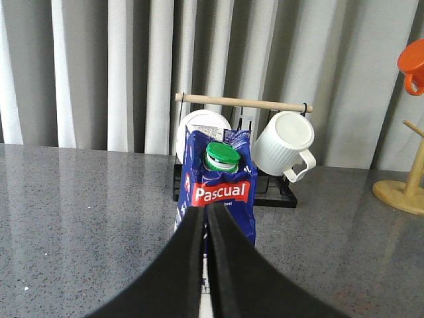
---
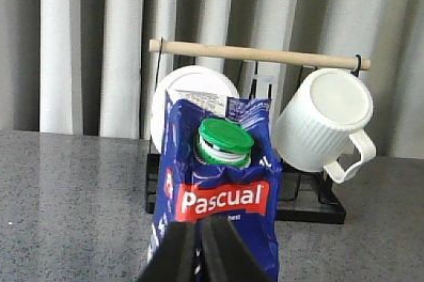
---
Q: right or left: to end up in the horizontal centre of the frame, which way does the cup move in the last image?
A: Left
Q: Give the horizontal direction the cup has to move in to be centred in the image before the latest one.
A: Left
